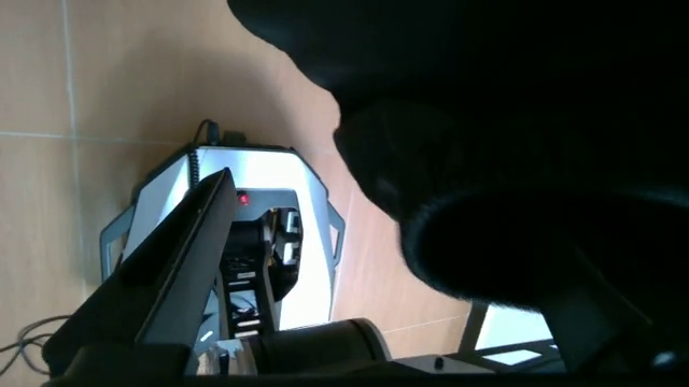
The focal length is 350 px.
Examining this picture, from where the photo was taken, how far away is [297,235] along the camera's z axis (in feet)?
3.196

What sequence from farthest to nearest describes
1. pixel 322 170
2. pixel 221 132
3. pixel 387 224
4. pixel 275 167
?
pixel 387 224
pixel 322 170
pixel 221 132
pixel 275 167

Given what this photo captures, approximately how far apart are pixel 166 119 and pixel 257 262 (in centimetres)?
46.8

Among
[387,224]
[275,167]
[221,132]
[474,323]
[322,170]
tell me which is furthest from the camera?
[474,323]

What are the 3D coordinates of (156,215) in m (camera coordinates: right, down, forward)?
(-0.415, 0.052, 0.792)

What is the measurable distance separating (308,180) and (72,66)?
0.628 metres

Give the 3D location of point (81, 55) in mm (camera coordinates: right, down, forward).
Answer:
(-628, -332, 849)

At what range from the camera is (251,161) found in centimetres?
84.8

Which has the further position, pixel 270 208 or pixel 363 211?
pixel 363 211

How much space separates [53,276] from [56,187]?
0.252 meters

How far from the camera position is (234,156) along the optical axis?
826 millimetres

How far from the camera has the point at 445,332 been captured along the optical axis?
5.835ft

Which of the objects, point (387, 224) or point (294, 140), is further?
point (387, 224)

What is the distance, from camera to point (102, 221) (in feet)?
3.175

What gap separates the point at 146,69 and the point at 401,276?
119.4cm

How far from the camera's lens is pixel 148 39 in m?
0.900

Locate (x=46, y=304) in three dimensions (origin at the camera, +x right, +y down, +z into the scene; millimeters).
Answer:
(-806, 308, 962)

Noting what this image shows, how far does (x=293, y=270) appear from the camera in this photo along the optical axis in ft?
3.254

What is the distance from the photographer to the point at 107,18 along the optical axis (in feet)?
2.793

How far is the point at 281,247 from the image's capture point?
98.7 centimetres

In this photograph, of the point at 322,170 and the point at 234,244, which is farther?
the point at 322,170

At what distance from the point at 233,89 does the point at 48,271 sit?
0.700 m

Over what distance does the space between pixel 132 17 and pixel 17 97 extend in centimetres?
32.1
